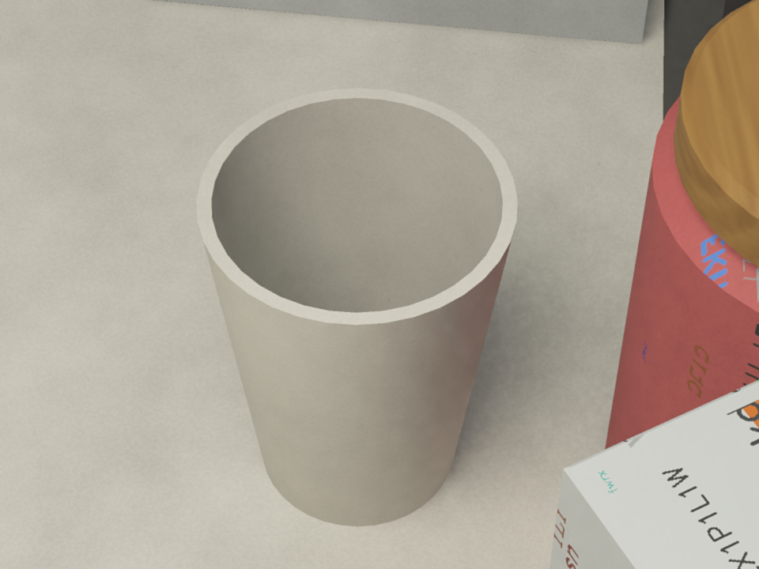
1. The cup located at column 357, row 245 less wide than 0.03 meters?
No
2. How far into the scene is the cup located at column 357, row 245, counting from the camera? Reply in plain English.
The z-distance from the camera to the cup located at column 357, row 245 is 0.442 meters.
